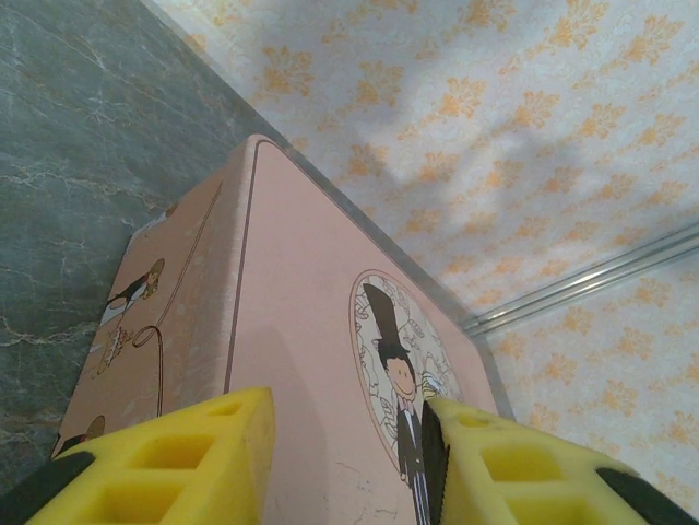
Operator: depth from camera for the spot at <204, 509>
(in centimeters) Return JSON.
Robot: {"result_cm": 5.4}
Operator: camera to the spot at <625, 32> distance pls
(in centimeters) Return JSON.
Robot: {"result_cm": 42.7}
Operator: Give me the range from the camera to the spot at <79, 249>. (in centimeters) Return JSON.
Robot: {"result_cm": 18.4}
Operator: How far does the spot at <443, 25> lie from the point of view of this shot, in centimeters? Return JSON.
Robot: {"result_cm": 39.6}
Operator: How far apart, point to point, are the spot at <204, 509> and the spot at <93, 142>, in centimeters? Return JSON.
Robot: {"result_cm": 21.8}
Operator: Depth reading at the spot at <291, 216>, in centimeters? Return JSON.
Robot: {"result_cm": 17.3}
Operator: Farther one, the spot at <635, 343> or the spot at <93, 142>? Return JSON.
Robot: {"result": "spot at <635, 343>"}
